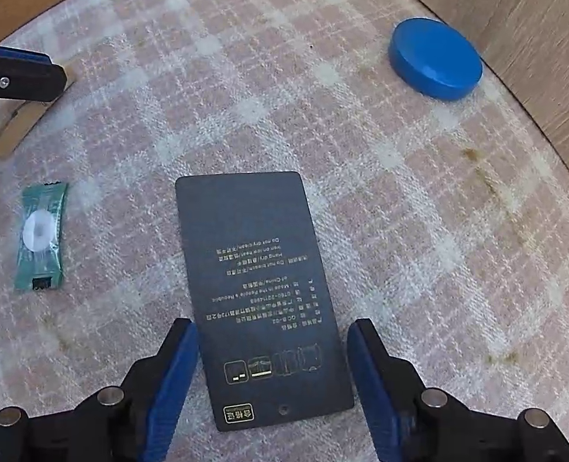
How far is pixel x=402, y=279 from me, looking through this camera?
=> 0.134 m, roughly.
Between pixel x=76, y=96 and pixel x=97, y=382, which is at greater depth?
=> Pixel x=76, y=96 lies farther out.
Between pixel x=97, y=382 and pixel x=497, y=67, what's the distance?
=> Somewhere around 0.246 m.
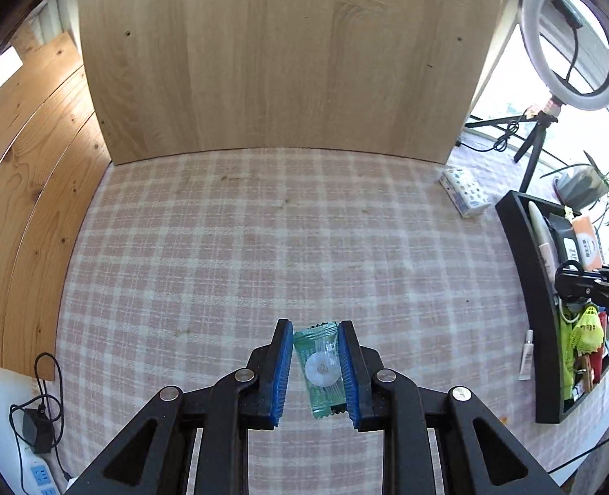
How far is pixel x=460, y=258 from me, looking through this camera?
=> 0.279 m, roughly.
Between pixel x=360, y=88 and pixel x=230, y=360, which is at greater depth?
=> Pixel x=360, y=88 lies farther out.
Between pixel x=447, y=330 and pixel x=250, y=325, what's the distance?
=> Somewhere around 0.211 m.
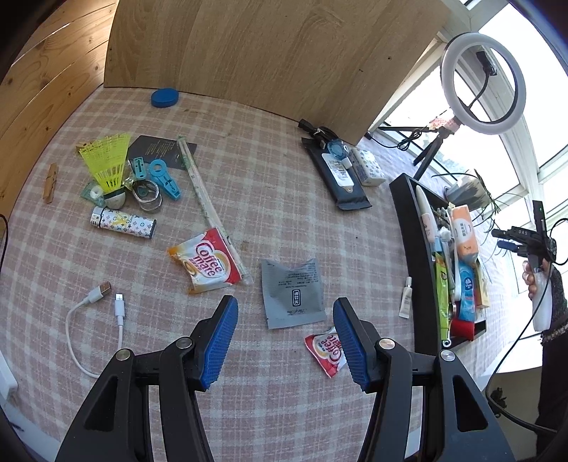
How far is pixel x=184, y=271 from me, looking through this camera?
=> 0.202 m, roughly.
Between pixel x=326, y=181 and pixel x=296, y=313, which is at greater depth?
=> Pixel x=326, y=181 lies farther out.
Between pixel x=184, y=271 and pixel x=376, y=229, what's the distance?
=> Somewhere around 0.291 m.
